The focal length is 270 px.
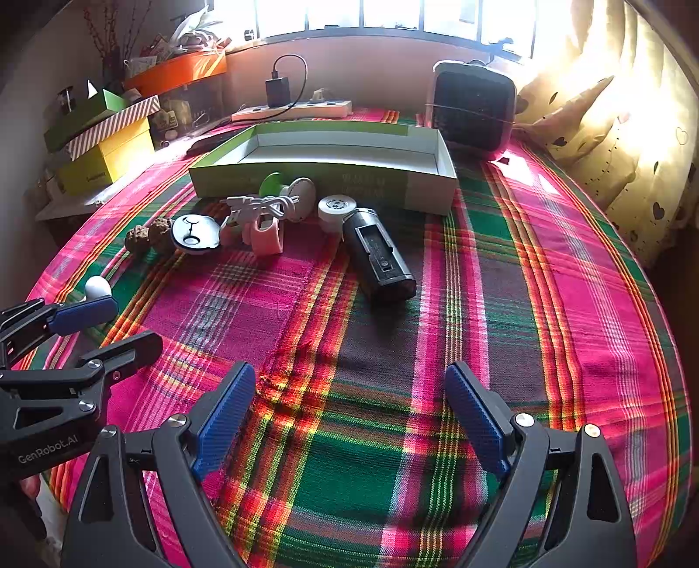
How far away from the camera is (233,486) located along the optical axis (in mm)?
83

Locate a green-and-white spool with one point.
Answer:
[288, 192]

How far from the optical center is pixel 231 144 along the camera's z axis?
263 millimetres

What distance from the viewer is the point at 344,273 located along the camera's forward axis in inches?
6.37

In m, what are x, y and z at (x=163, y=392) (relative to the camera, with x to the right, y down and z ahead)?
(-0.095, 0.051, 0.109)

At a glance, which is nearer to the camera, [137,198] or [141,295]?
[141,295]

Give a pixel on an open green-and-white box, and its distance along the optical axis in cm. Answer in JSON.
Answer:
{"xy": [323, 179], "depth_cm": 19.7}

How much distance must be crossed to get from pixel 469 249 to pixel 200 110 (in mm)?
712

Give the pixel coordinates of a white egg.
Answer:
(97, 286)

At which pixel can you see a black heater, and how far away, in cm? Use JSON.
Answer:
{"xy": [474, 107], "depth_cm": 24.6}

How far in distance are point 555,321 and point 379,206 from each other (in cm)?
15.6

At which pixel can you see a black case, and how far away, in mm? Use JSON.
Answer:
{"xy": [380, 258], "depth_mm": 141}

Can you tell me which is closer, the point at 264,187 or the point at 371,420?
the point at 371,420

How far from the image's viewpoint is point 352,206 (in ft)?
0.579

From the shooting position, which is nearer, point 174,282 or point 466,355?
point 466,355

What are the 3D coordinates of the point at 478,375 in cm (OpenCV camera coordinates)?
(6.4, 4.0, 11.6)

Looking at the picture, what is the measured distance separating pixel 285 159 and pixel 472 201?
0.688 feet

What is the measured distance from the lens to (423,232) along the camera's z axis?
187 millimetres

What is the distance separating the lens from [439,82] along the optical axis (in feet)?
0.810

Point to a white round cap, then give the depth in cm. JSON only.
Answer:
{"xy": [335, 210], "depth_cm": 17.3}

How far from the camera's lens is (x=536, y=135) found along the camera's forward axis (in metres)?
0.394

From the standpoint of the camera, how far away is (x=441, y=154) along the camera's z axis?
0.797ft

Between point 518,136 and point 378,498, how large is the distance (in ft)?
2.154
